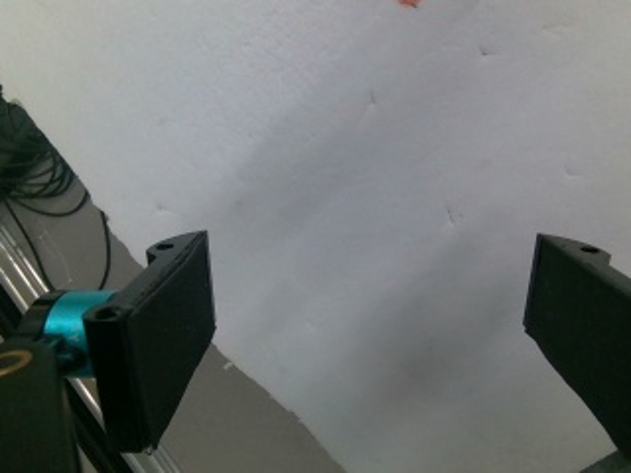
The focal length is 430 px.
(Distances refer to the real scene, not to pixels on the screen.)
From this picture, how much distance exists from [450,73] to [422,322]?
0.267 feet

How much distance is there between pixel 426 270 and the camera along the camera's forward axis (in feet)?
0.467

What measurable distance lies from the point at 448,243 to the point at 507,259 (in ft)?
0.063

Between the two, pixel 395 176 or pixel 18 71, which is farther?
pixel 18 71

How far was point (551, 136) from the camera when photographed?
0.128 metres

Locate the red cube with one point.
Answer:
(409, 2)

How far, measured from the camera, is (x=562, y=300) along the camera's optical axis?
88 mm

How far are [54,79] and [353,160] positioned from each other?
0.130 m

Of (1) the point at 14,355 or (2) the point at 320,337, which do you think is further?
(2) the point at 320,337

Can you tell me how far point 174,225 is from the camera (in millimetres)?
168

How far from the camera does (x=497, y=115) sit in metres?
0.131

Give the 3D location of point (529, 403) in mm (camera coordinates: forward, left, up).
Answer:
(140, -71, -56)

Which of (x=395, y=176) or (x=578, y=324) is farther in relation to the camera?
(x=395, y=176)

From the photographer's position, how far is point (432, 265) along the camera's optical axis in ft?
0.465

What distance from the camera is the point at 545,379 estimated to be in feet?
0.459

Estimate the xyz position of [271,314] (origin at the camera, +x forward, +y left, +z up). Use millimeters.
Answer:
(160, 16, -29)

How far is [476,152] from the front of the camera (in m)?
0.134

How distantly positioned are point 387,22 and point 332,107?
0.032 meters
